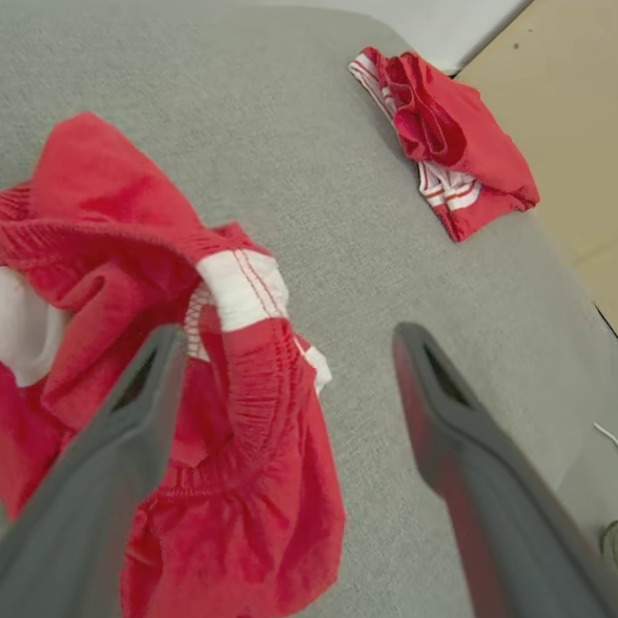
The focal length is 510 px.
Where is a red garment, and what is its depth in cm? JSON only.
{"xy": [479, 187], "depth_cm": 46.6}
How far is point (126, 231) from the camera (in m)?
0.145
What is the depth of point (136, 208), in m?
0.175
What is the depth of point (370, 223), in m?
0.364
